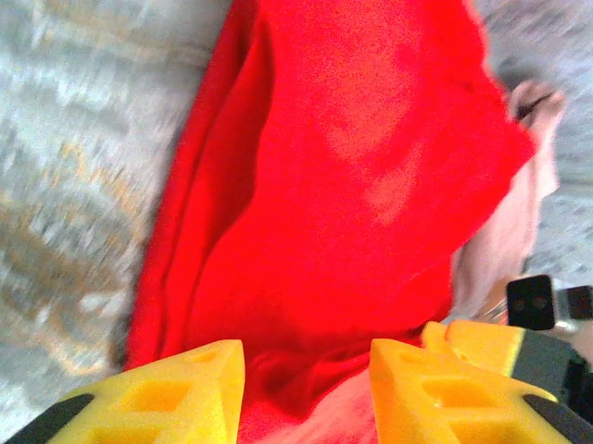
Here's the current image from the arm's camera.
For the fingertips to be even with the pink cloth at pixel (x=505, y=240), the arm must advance 20.5 cm.
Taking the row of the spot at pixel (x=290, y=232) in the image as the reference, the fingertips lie below it.
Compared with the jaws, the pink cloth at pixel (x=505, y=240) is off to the right.
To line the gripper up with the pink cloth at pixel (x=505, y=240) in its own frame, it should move 17.1 cm to the right and 7.6 cm down.
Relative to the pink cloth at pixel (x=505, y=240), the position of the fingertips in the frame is lower.
